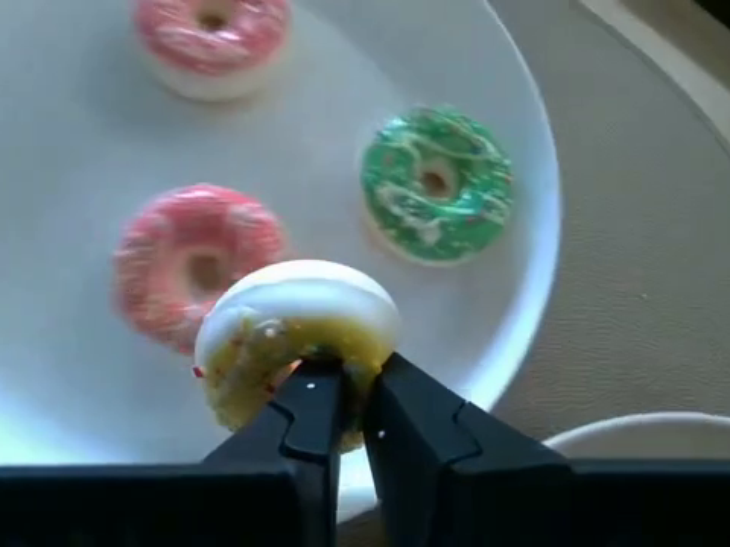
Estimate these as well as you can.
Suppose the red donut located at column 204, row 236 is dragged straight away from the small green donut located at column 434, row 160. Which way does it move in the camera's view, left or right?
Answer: left
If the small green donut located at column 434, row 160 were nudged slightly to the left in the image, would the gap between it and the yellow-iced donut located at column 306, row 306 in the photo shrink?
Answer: yes
